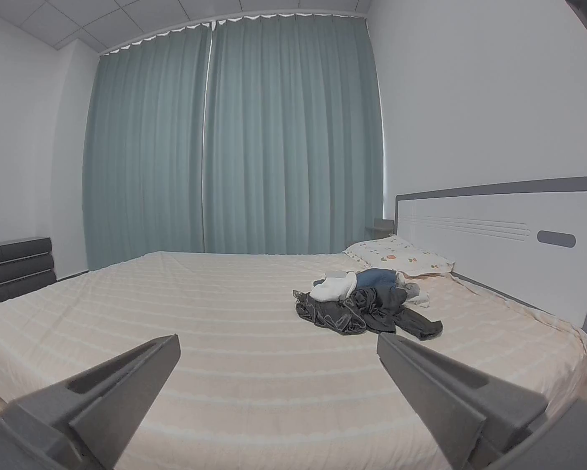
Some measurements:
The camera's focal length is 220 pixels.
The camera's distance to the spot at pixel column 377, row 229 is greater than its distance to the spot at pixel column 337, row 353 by 138 cm.
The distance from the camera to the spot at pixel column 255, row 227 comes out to 197 cm.
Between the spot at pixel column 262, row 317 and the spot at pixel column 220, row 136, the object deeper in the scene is the spot at pixel column 220, row 136.
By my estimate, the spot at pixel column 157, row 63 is 172 cm from the camera.
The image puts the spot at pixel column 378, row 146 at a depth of 191 cm.
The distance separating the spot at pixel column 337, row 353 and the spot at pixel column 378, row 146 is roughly 195 cm.
